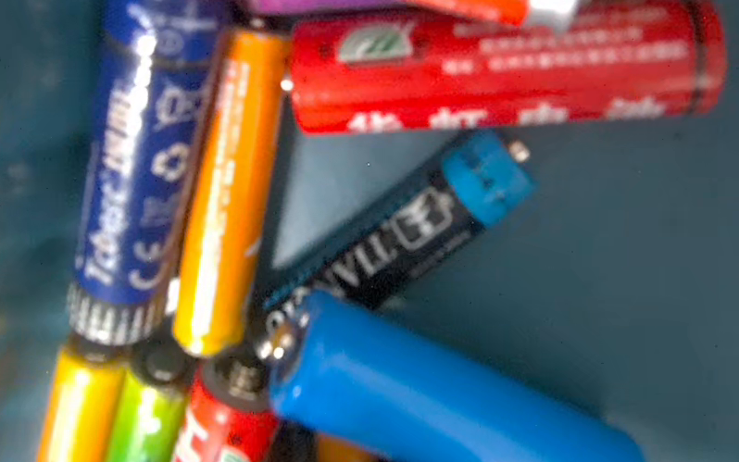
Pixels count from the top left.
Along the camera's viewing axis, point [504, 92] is 7 cm out.
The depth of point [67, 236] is 9 cm.
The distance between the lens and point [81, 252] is 8 cm.
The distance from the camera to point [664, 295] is 8 cm.
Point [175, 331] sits 9 cm from the camera.
